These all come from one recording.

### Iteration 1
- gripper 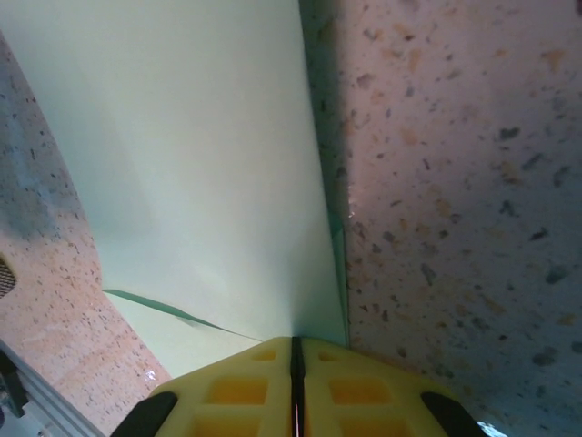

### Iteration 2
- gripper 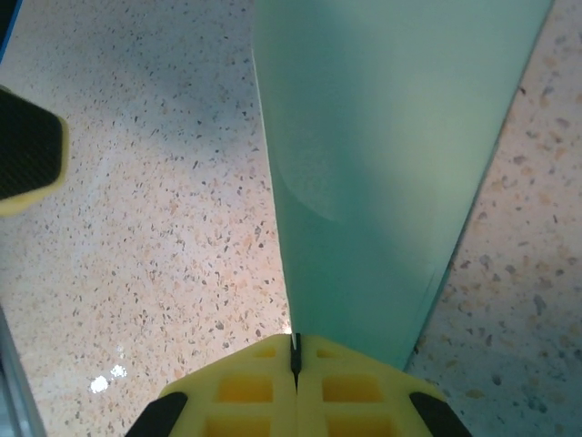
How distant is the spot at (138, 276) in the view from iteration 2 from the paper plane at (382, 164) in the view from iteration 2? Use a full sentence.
Measured in 3D, the distance from the paper plane at (382, 164) in the view from iteration 2 to the spot at (138, 276) in the view from iteration 2 is 13.9 cm.
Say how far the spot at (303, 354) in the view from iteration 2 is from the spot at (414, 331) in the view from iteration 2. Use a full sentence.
The spot at (303, 354) in the view from iteration 2 and the spot at (414, 331) in the view from iteration 2 sit about 4.0 cm from each other.
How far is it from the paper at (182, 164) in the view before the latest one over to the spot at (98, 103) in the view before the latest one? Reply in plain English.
Straight-line distance, the paper at (182, 164) in the view before the latest one to the spot at (98, 103) in the view before the latest one: 3.3 cm.
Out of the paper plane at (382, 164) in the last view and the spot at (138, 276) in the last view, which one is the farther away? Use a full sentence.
Given the paper plane at (382, 164) in the last view and the spot at (138, 276) in the last view, the farther one from the lens is the spot at (138, 276) in the last view.
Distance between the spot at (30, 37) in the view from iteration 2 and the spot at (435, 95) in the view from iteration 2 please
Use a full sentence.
The spot at (30, 37) in the view from iteration 2 and the spot at (435, 95) in the view from iteration 2 are 46.4 cm apart.
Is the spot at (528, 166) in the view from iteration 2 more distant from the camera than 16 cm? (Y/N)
N.
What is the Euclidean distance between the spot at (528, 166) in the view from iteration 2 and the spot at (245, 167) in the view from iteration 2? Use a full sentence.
In the real scene, the spot at (528, 166) in the view from iteration 2 and the spot at (245, 167) in the view from iteration 2 are separated by 10.2 cm, point to point.
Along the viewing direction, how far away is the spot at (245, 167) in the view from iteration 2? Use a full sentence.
The depth of the spot at (245, 167) in the view from iteration 2 is 15.2 cm.
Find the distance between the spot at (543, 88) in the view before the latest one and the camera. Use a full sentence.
The range from the camera to the spot at (543, 88) in the view before the latest one is 4.8 cm.
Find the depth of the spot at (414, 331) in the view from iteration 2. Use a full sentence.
In camera coordinates, the spot at (414, 331) in the view from iteration 2 has a depth of 10.0 cm.
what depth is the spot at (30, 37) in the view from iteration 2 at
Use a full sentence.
The range from the camera to the spot at (30, 37) in the view from iteration 2 is 38.8 cm.
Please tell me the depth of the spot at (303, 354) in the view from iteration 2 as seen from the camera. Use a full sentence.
The distance between the lens and the spot at (303, 354) in the view from iteration 2 is 7.7 cm.
